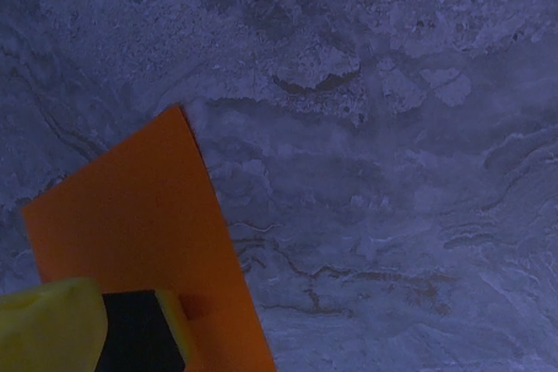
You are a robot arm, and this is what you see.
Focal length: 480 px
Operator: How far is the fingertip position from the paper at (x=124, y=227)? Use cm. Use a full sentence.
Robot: The distance separating the paper at (x=124, y=227) from the fingertips is 20.7 cm.
